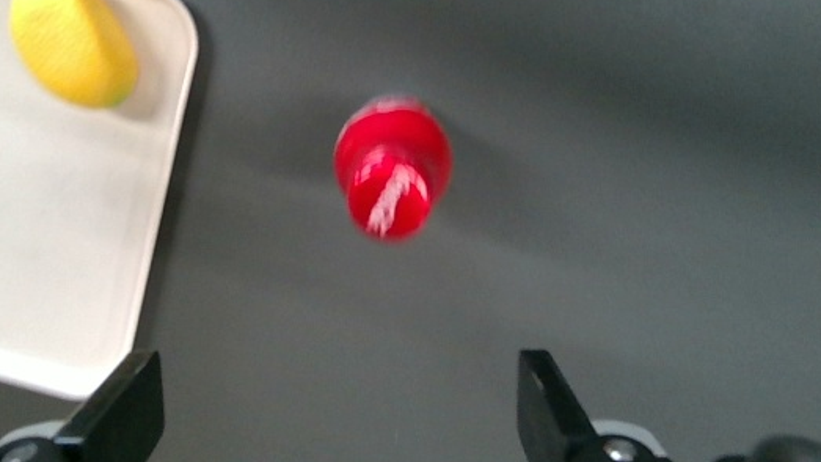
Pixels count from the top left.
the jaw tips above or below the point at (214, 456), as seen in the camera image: above
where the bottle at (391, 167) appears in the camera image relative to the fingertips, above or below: above
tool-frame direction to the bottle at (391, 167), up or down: up
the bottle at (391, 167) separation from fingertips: 6.7 cm
